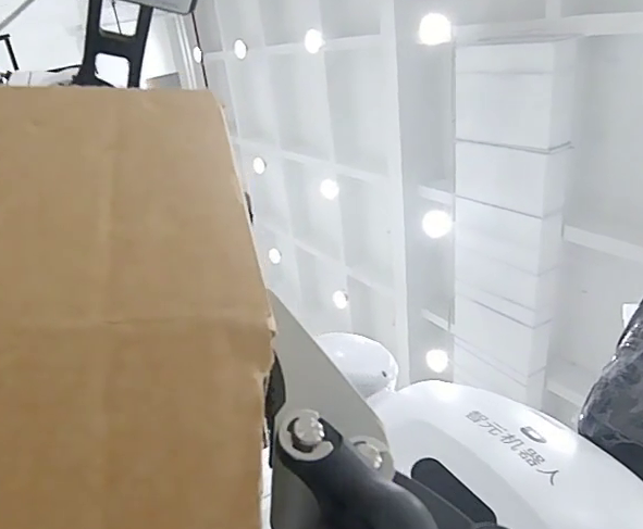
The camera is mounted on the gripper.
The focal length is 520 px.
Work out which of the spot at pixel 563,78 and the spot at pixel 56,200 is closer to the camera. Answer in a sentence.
The nearer one is the spot at pixel 56,200.
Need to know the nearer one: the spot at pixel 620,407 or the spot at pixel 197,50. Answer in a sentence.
That would be the spot at pixel 620,407.
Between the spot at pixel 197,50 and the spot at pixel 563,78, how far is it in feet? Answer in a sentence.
It comes to 18.1 feet.
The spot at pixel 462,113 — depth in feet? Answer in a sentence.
It's about 21.1 feet away.
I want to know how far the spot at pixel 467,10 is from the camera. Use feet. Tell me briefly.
Approximately 20.1 feet.
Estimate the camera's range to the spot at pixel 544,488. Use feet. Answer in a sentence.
The depth is 1.1 feet.
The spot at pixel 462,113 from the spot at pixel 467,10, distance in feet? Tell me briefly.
Straight line: 3.6 feet.
